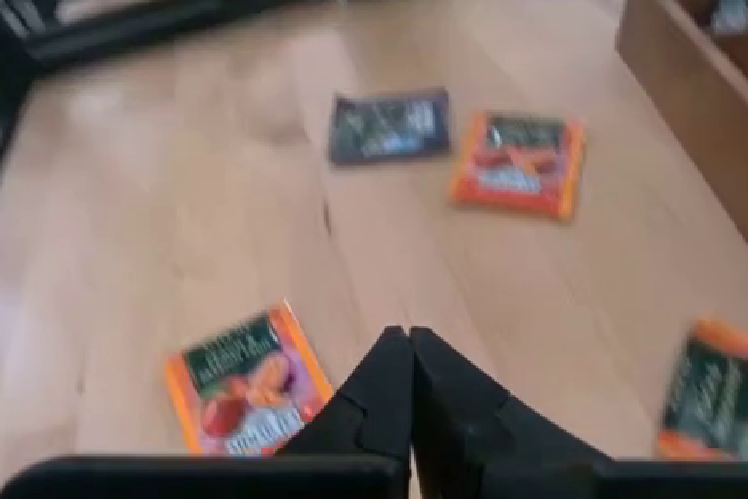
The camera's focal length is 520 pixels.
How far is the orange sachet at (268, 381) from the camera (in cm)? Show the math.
Real span ≈ 6.5 cm
Edges: (179, 425), (317, 358)
Apparent span = √((317 − 179)² + (425 − 358)²) = 153 px
Depth = focal length × real span ÷ apparent span = 520 × 6.5 ÷ 153 = 22.1 cm
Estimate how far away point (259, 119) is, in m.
0.371
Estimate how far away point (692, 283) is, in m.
0.228
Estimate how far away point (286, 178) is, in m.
0.324
